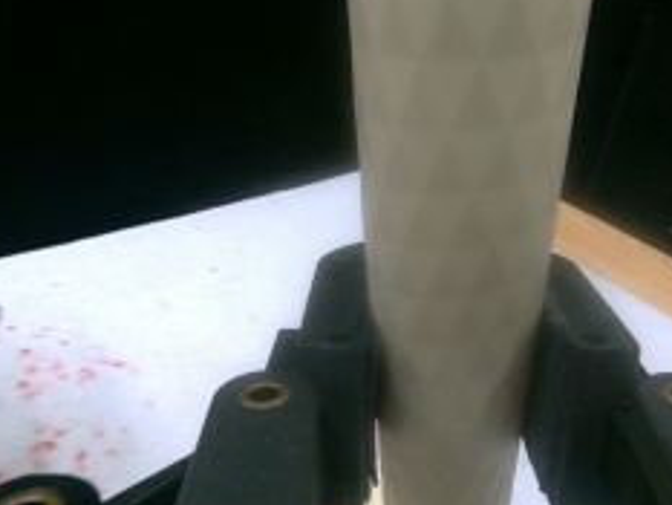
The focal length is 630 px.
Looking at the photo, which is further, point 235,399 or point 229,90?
point 229,90

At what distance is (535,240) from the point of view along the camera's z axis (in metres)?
0.073

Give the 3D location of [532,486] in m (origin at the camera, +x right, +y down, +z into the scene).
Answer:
(0.080, 0.095, 0.245)

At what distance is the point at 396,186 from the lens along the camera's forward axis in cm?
7.0

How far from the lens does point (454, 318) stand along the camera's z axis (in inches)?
2.96

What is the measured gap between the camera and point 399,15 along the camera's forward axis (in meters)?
0.061

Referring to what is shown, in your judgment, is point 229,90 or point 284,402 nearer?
point 284,402

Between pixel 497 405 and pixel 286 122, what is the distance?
37.78 inches

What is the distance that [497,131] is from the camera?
0.064m

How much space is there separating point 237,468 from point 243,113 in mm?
925

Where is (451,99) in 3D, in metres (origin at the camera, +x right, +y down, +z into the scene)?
(0.012, -0.015, 0.063)

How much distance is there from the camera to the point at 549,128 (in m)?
0.066

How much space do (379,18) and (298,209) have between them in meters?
0.380

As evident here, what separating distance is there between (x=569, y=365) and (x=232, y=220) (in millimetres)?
366

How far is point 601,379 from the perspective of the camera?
7.2 centimetres

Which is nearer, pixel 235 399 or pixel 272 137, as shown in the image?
pixel 235 399

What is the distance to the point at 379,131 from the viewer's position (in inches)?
2.72

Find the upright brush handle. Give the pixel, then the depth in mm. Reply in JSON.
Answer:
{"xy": [468, 151], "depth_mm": 65}
